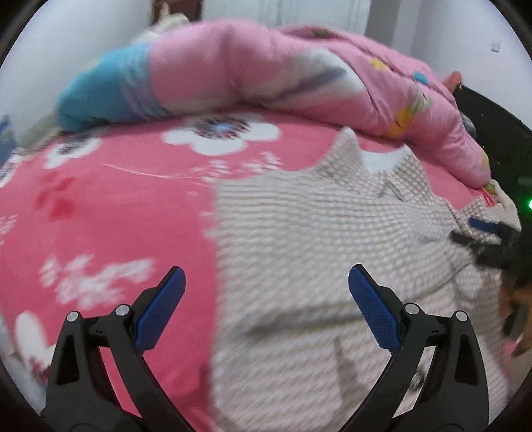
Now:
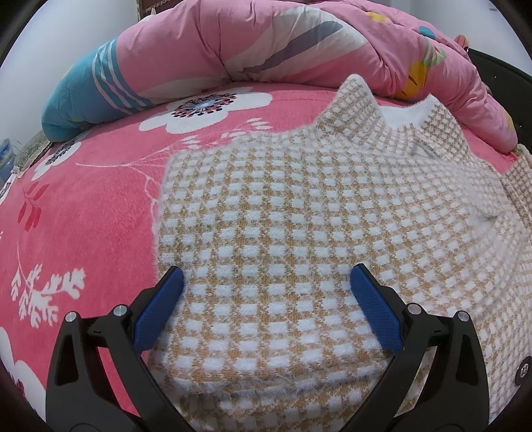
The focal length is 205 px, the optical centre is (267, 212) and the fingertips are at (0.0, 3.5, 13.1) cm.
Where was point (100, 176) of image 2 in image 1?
[142, 183]
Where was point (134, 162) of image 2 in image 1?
[172, 176]
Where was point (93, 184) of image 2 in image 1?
[137, 190]
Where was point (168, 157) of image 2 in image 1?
[202, 177]
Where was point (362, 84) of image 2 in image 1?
[352, 137]
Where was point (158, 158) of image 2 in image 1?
[193, 177]
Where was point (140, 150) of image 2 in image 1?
[172, 164]
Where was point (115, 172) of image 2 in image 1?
[154, 182]
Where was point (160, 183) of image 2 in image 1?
[204, 201]
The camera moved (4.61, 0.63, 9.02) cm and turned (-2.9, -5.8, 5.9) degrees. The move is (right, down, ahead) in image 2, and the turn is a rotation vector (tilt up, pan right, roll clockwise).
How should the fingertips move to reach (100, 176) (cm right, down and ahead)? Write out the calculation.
Match in image 1: (142, 183)
Lens distortion: too large to triangulate
Depth ≈ 20.4 cm
Right of the camera ≈ -22.3 cm
Down from the camera ≈ -4.7 cm
From the fingertips = (right, down, depth) - fingertips = (-22.3, -4.7, 20.4) - (0.0, 3.5, 13.1) = (-22.3, -8.2, 7.3) cm
Would the fingertips close on that exact spot? no
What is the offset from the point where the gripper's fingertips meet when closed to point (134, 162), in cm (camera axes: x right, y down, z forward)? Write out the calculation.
Match in image 1: (172, 176)
Lens distortion: too large to triangulate
Depth ≈ 21.4 cm
Right of the camera ≈ -16.7 cm
Down from the camera ≈ -6.2 cm
From the fingertips = (right, down, depth) - fingertips = (-16.7, -6.2, 21.4) - (0.0, 3.5, 13.1) = (-16.7, -9.7, 8.3) cm
Would the fingertips close on that exact spot? no
